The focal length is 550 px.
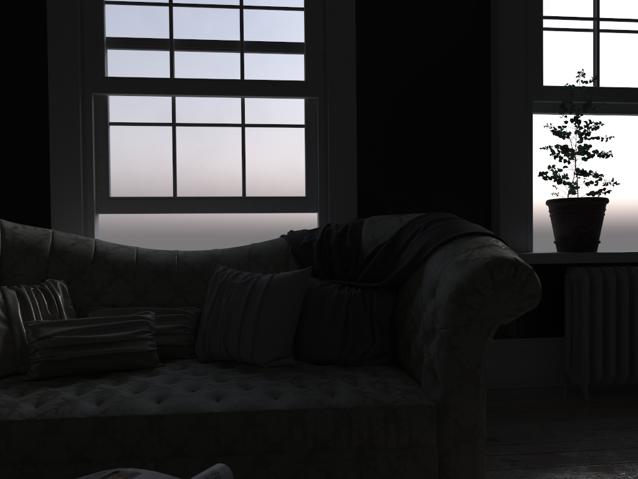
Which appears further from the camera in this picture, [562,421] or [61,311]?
[562,421]

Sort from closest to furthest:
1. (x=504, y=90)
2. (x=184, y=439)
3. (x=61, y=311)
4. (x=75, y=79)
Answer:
(x=184, y=439), (x=61, y=311), (x=75, y=79), (x=504, y=90)

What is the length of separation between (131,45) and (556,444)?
3242 mm

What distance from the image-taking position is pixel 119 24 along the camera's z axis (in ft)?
11.0

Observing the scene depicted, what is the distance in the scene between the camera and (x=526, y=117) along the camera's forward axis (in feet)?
11.9

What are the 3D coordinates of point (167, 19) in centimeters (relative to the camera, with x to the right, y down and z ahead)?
(-92, -141, 338)

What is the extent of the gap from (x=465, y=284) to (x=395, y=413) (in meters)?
0.52

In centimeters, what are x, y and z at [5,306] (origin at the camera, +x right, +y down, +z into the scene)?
(-136, 24, 239)

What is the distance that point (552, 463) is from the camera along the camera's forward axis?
2471 mm

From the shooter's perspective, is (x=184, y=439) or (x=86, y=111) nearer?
(x=184, y=439)

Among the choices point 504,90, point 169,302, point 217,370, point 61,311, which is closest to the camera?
point 217,370

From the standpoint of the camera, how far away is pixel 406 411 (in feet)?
6.44

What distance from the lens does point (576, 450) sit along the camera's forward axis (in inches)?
103

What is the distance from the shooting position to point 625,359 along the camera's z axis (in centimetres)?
342

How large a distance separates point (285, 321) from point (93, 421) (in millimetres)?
905

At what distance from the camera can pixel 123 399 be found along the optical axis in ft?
6.46

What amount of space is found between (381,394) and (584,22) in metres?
3.03

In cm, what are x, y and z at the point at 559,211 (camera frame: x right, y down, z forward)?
(153, -25, 352)

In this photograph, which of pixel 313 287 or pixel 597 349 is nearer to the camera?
pixel 313 287

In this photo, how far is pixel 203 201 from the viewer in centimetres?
345

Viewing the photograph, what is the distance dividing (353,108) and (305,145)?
375 mm

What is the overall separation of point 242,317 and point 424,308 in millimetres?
809

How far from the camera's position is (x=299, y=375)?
226cm
